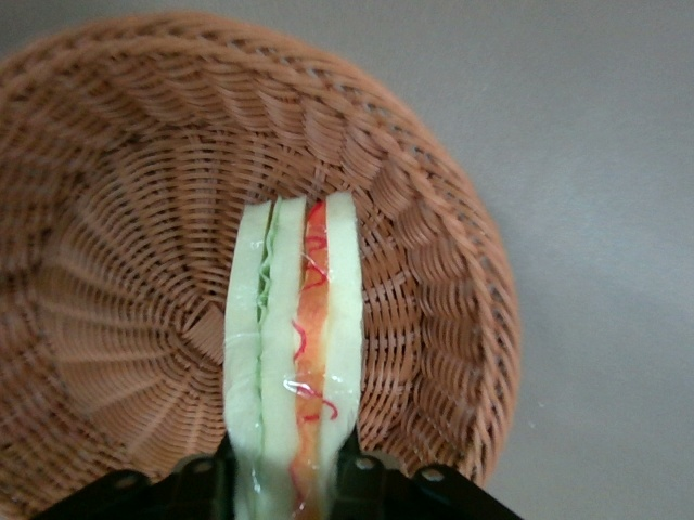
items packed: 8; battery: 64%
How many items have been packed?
8 items
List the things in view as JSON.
["sandwich", "woven basket", "black gripper jaws", "grey surface"]
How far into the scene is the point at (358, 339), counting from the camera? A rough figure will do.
6 inches.
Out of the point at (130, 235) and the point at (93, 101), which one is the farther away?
The point at (130, 235).
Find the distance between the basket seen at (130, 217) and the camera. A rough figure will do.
8 inches.
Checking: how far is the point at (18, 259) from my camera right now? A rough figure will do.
9 inches.
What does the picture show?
A black gripper holds a clear-wrapped sandwich over a round brown woven basket on a plain grey surface.
